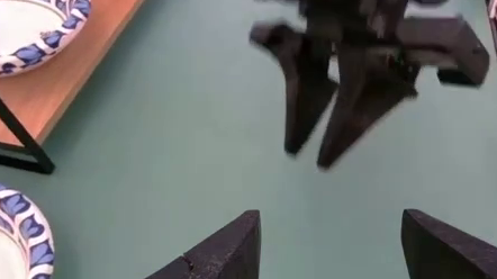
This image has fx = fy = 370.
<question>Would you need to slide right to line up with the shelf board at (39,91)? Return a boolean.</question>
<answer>False</answer>
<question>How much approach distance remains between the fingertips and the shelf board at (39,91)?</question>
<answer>The shelf board at (39,91): 10.5 inches.</answer>
